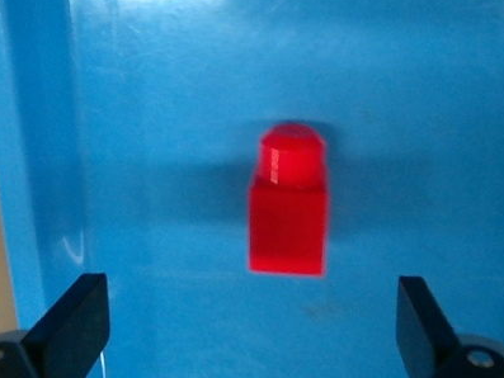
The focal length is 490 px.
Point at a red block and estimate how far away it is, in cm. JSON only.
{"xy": [288, 187], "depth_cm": 19.2}
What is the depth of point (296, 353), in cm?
24.8
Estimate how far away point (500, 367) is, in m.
0.101
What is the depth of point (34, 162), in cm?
19.7
